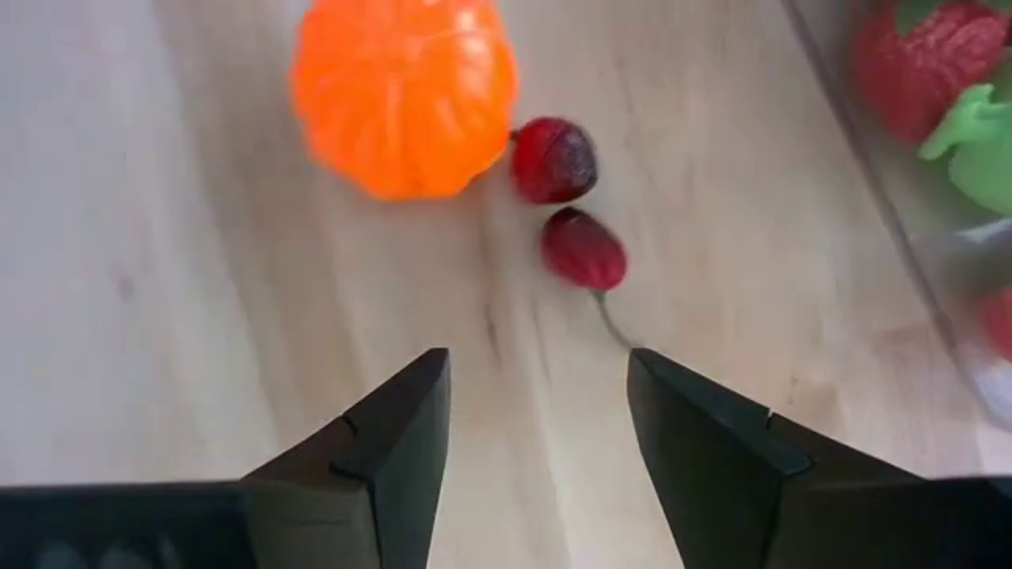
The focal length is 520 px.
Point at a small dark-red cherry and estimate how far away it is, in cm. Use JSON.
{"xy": [554, 152], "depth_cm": 12.4}
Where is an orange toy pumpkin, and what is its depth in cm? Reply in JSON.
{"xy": [405, 68], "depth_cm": 10.4}
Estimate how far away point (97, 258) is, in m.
0.130
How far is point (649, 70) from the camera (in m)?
0.145
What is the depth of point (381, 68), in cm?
10.3
